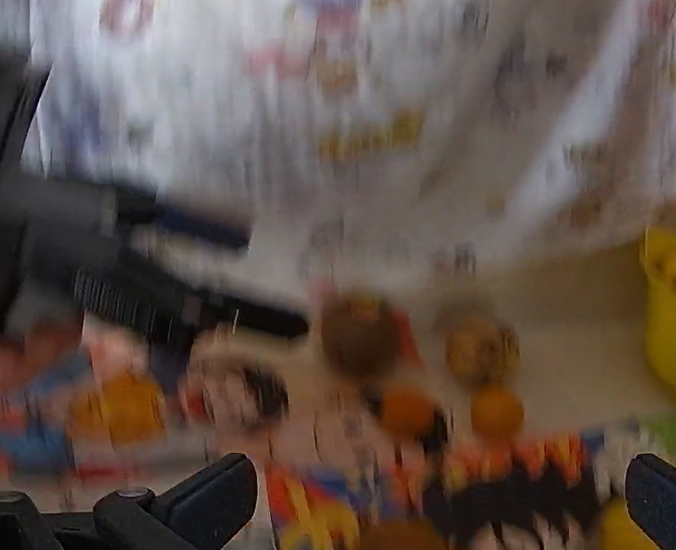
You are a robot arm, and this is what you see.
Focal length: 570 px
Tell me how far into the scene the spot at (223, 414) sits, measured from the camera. 371 millimetres.
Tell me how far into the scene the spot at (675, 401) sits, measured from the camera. 382 millimetres.
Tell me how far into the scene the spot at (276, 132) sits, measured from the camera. 346 millimetres.
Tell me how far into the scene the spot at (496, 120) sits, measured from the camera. 394 millimetres.
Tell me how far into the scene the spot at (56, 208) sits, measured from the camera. 225 millimetres.
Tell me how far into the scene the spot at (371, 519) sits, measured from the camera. 291 millimetres.
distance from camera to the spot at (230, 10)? 311 millimetres.
